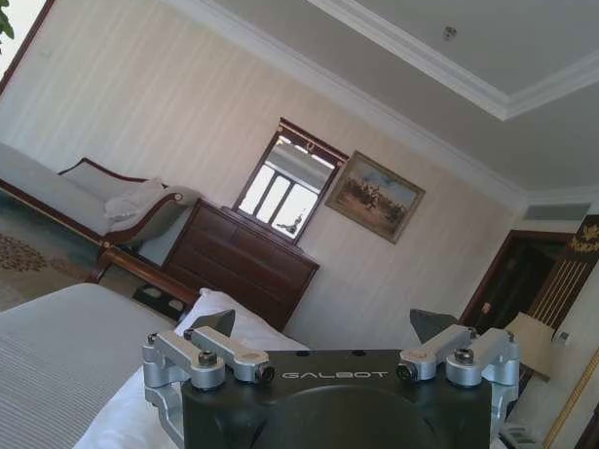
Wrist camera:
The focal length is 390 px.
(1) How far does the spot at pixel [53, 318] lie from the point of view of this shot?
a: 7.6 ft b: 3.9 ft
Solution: b
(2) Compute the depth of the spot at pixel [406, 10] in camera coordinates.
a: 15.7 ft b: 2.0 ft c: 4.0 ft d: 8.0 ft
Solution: d
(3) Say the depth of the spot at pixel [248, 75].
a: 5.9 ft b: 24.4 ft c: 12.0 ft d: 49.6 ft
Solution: c
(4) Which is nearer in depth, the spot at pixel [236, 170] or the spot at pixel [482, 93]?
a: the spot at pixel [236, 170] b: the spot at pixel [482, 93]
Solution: b
